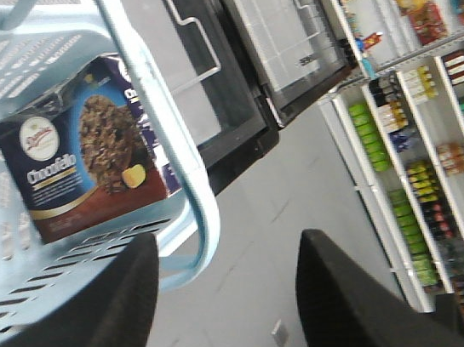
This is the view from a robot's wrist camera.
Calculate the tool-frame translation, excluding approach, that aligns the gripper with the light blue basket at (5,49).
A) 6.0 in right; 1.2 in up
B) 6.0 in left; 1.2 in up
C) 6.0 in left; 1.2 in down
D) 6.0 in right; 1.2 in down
B)
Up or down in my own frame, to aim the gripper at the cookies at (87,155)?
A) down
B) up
A)
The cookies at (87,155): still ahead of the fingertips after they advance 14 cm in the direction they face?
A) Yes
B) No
A)
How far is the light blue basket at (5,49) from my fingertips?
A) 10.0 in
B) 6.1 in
A)
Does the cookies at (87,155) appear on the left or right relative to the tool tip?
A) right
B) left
B)
